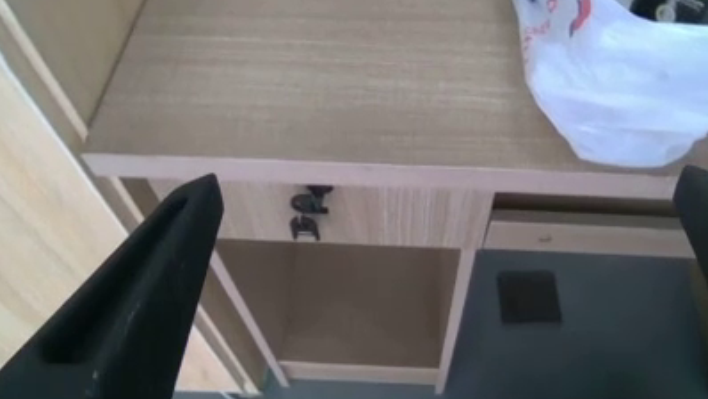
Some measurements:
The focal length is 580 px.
Depth estimate for the light wooden counter at <356, 45>, please. Use centimetres. A rough figure will do. Return JSON.
Answer: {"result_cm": 50}
Next, the distance between the surface at <641, 11> and the light wooden counter at <356, 45>. Use centimetres. A rough figure will do. Return JSON.
Answer: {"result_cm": 22}
Does the surface at <353, 0> appear deeper in the image than the surface at <641, 11>? Return JSON.
Answer: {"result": true}
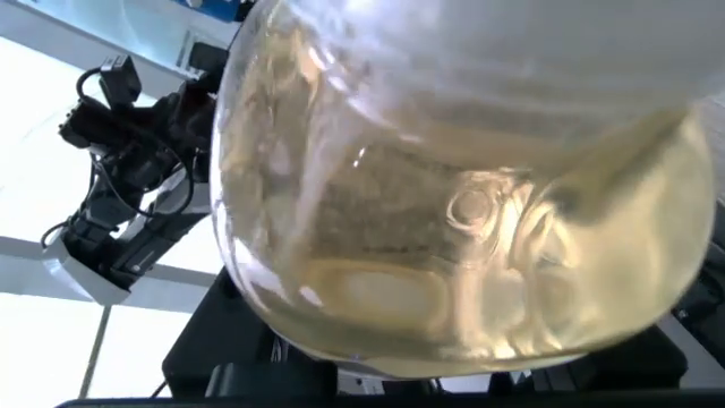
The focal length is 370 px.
Depth estimate for the surface at <111, 202>, please. Use centimetres. A rough figure will do. Return JSON.
Answer: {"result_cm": 45}
Next, the distance between the surface at <113, 244> and the surface at <102, 156>. Use centimetres. A rough figure will do. Return JSON.
Answer: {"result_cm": 14}
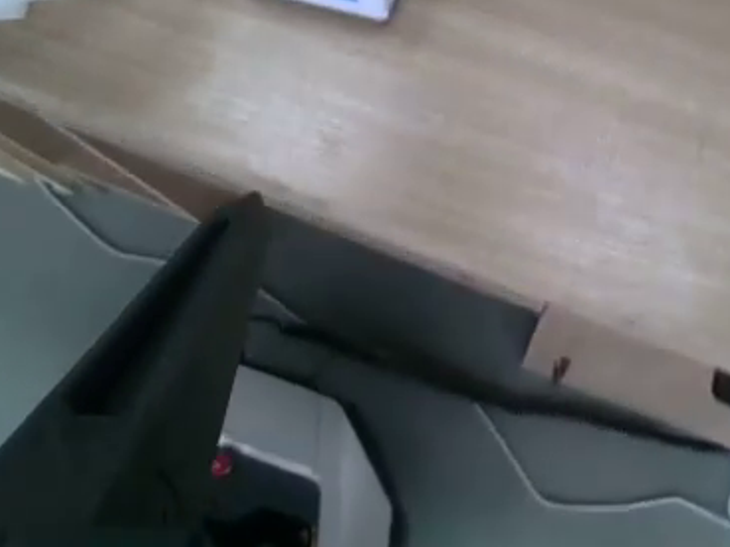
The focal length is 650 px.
Depth estimate for the surface at <159, 145>, please. Use centimetres. A rough figure will do. Return JSON.
Answer: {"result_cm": 38}
Next, the distance between the surface at <320, 260> and the surface at <330, 320>. Use centimetres. A rough figure will do. Return JSON.
Answer: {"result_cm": 10}
